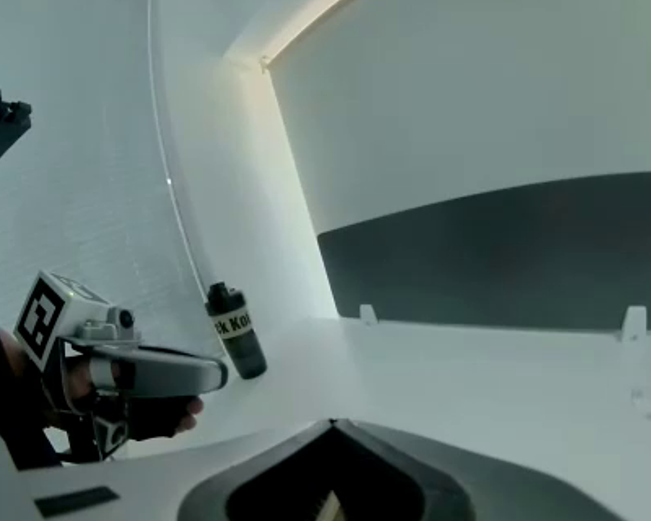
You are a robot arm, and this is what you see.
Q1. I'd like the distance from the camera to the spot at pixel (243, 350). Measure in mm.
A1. ~476 millimetres

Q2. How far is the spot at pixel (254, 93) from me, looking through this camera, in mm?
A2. ~836 millimetres

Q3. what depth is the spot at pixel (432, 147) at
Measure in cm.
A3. ~56.1 centimetres

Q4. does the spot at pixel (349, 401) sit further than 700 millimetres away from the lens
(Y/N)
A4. N

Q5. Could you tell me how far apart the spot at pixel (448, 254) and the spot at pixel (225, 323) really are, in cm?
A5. ~44.5 centimetres

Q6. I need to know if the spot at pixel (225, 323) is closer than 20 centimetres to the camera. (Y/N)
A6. N

